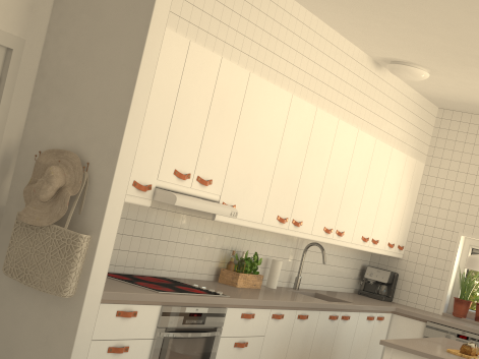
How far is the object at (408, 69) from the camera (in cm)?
722.6
